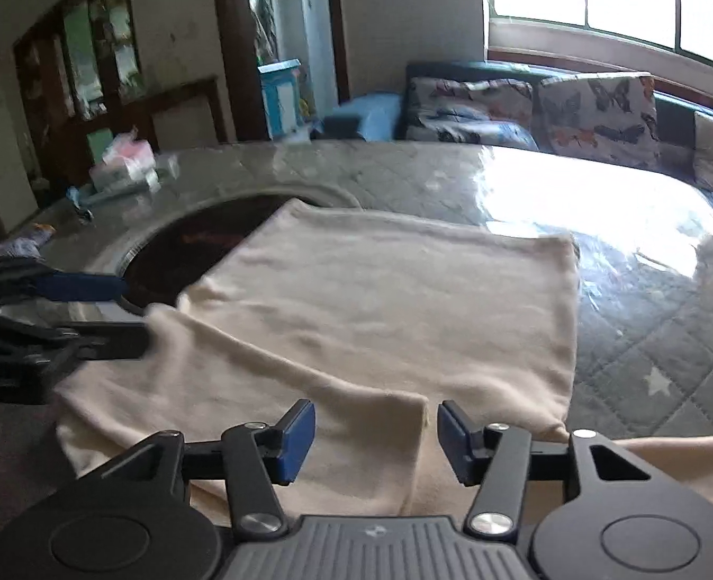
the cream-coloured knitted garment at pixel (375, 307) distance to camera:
0.258 meters.
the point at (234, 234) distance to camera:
0.389 meters.
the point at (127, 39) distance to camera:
2.367 meters.
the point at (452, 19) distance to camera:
1.662 meters.
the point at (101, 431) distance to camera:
0.180 meters.
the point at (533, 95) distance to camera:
1.589 meters.
